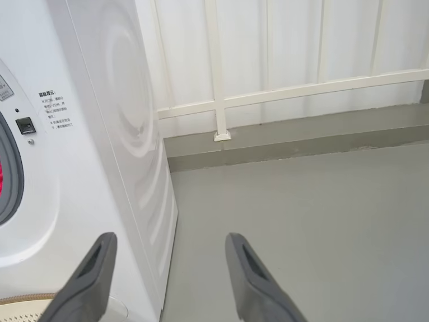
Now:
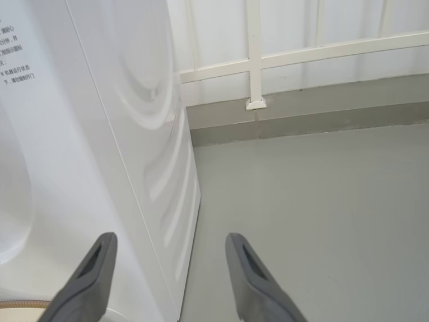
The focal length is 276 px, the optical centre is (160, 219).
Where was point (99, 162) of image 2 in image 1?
[109, 178]
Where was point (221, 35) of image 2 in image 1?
[191, 80]
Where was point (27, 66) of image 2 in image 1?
[68, 119]
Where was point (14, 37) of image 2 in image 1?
[63, 103]
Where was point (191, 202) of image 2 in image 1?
[170, 216]
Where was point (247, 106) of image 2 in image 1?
[215, 138]
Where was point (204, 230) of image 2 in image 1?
[182, 239]
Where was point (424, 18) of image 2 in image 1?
[351, 68]
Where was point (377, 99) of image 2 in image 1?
[319, 132]
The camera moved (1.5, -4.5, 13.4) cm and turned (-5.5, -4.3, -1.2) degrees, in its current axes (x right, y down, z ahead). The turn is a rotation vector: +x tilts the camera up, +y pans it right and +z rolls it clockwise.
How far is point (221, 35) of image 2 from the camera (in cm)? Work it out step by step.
Same point in image 1: (191, 80)
Lens distortion: small
With the camera's turn undone = (191, 80) rotated by (5.5, 4.3, 1.2) degrees = (218, 44)
Shift in y = 44 - 35 = 9 px, too small to triangulate
Estimated depth ≈ 99.5 cm
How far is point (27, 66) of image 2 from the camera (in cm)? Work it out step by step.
Same point in image 1: (68, 119)
Lens distortion: small
With the camera's turn undone = (68, 119) rotated by (5.5, 4.3, 1.2) degrees = (90, 89)
Shift in x = 90 - 27 = 63 px
Pixels from centre = 90 - 160 = -70 px
Depth = (focal length * move right - pixels from centre * move ahead) / shift = (276 * 1.5 - (-70) * 13.4) / 63 = (414 - (-938)) / 63 = 1352 / 63 = 21.5 cm
